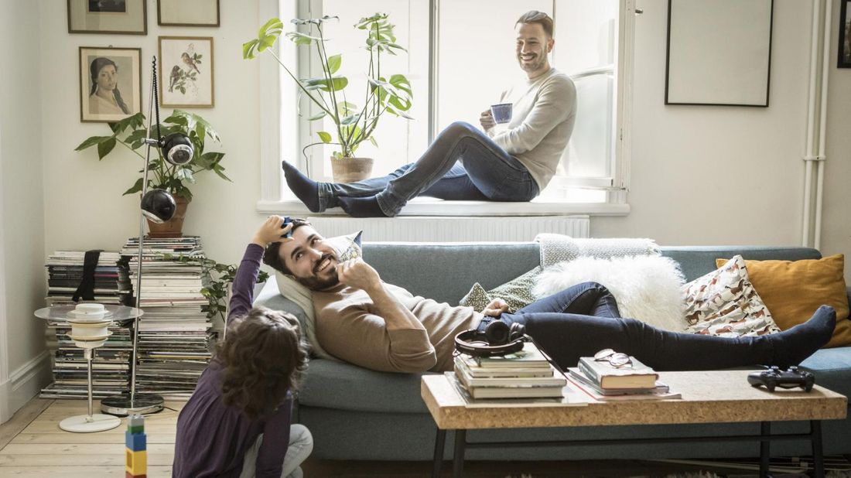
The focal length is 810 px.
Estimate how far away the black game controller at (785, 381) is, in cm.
199.8
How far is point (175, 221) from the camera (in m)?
3.656
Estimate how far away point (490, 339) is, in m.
1.941
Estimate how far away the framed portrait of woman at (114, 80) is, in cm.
378.9
